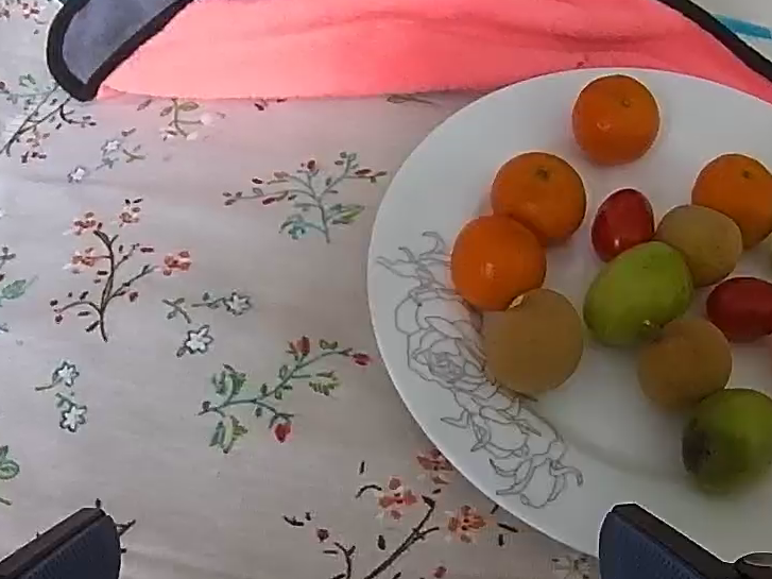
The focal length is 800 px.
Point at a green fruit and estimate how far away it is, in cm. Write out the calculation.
Location: (646, 288)
Endpoints: (613, 258), (656, 325)
Size in the image = sqrt((656 - 613)^2 + (325 - 258)^2) = 80 px
Physical size: about 2.4 cm
Depth = focal length * physical size / size in the image = 800 * 2.4 / 80 = 24.0 cm
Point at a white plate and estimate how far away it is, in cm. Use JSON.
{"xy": [575, 452], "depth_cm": 22.0}
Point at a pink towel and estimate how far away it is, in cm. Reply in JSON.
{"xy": [422, 5], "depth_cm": 31.1}
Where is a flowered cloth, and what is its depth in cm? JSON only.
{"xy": [15, 307], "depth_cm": 27.2}
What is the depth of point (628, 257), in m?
0.234
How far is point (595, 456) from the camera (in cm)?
22.0
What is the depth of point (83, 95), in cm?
34.0
